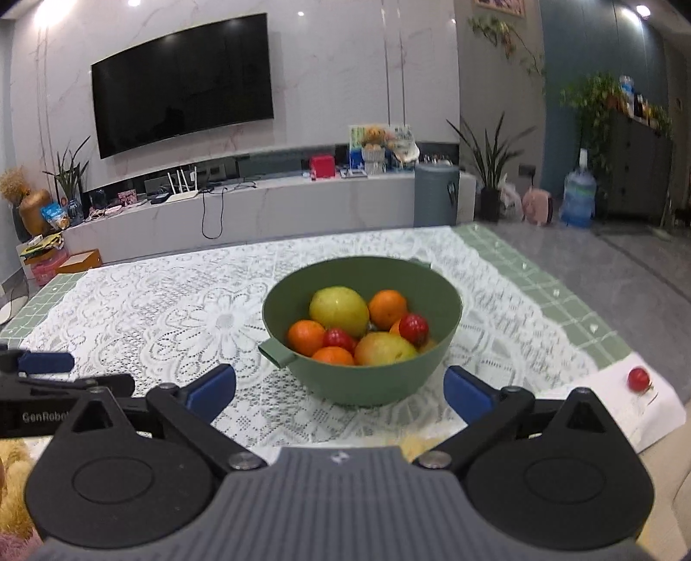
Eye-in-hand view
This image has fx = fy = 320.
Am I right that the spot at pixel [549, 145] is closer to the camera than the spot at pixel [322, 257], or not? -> No
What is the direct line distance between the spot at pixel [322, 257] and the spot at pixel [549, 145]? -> 2.39m
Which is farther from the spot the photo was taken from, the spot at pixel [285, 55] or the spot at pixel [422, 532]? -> The spot at pixel [285, 55]
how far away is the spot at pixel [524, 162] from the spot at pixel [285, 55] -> 1.85m
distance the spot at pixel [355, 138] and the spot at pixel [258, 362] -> 1.84m
